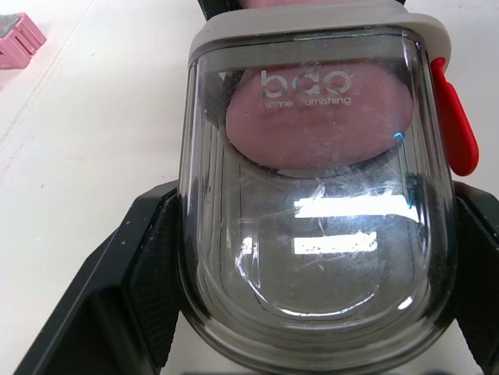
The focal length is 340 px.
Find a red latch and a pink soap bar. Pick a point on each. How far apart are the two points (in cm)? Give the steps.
Red latch: pixel (461, 143), depth ≈ 9.1 cm
Pink soap bar: pixel (326, 116), depth ≈ 8.1 cm
Offset in the image plane ≈ 3.9 cm
Depth offset = 9.1 − 8.1 = 1.0 cm
Distance = √(offset in the image plane² + depth offset²) = √(3.9² + 1.0²) = 4.0 cm
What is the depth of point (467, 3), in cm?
17.9
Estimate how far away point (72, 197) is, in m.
0.147
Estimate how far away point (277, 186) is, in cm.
8.0
